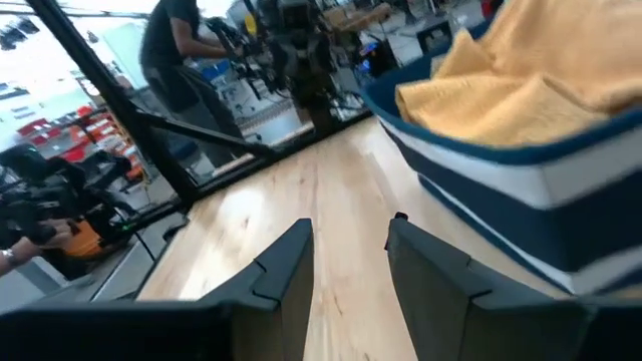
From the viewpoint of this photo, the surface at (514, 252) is 0.243 m away.
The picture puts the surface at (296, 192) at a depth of 0.557 m.
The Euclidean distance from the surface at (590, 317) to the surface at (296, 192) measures 0.525 m.
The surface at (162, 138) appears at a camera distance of 0.711 m.
